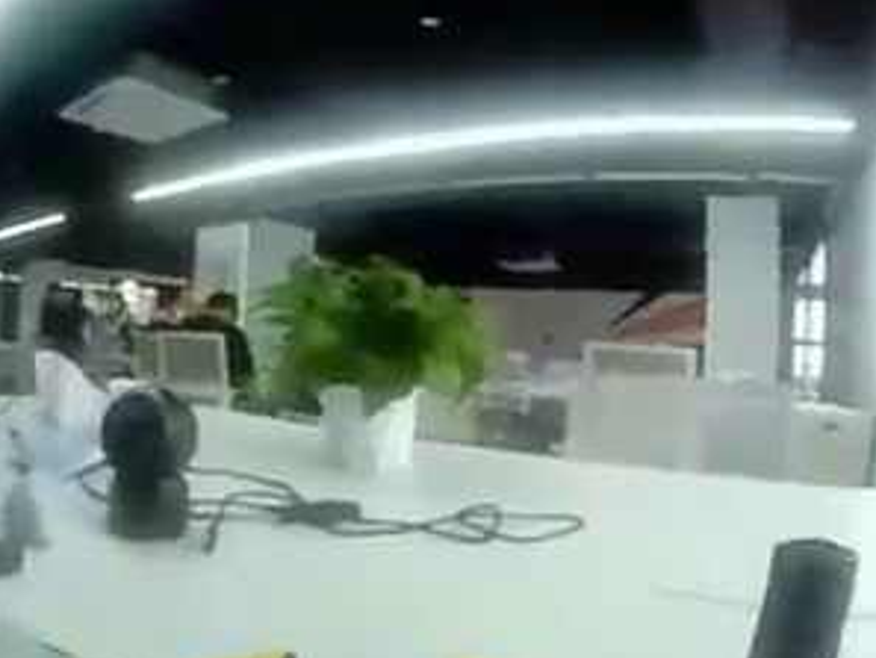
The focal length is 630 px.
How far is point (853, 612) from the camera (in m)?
0.372
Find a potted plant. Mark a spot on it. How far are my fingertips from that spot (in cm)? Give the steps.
Where the fingertips would meet: at (447, 623), depth ≈ 12.8 cm
Potted plant: at (376, 337), depth ≈ 84.7 cm
Ahead = object depth - fingertip depth = 84.7 - 12.8 = 71.9 cm
Right of the fingertips ≈ -3.8 cm
Down from the fingertips ≈ -9.6 cm
Total distance = √(ahead² + right² + down²) = √(71.9² + (-3.8)² + (-9.6)²) = 72.6 cm
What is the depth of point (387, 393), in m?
0.871
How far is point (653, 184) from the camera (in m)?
4.909
